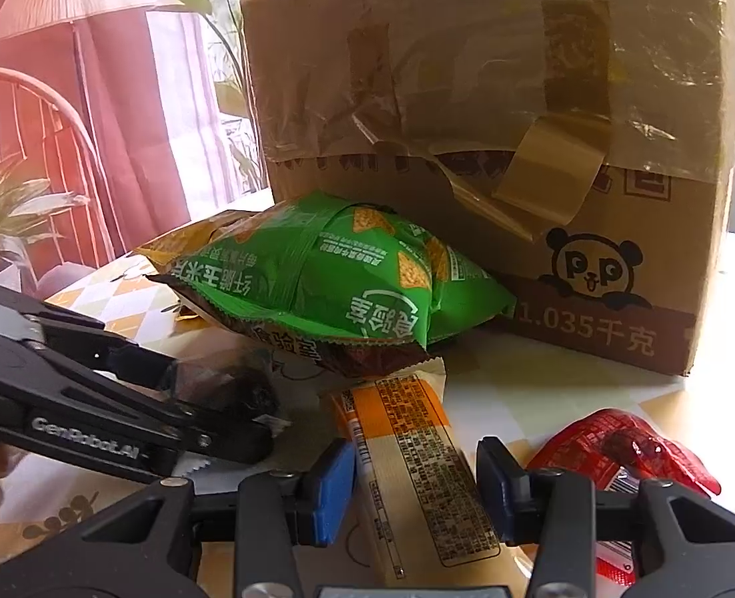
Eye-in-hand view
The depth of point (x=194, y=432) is 0.17 meters.
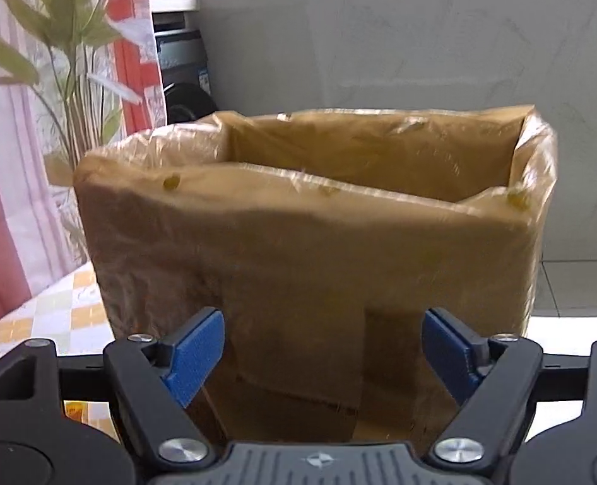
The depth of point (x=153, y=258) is 0.28 meters.
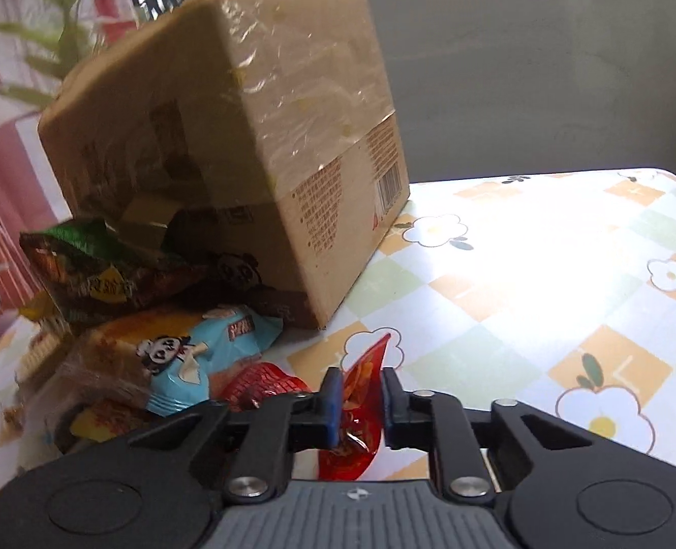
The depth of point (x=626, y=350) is 0.16 meters.
